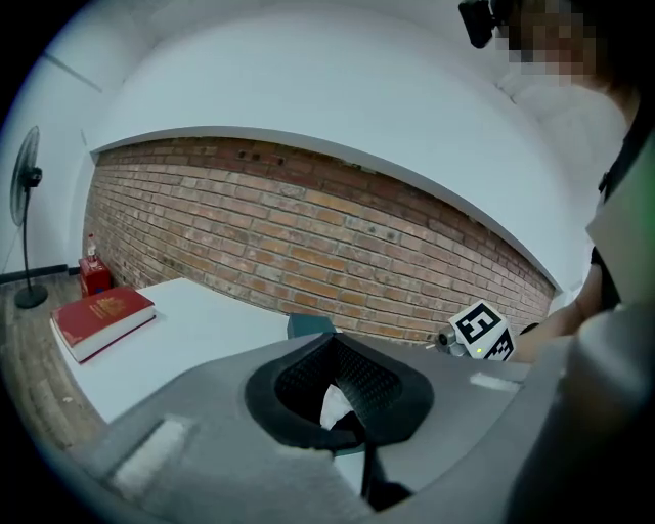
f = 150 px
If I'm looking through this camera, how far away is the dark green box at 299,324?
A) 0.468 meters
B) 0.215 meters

A

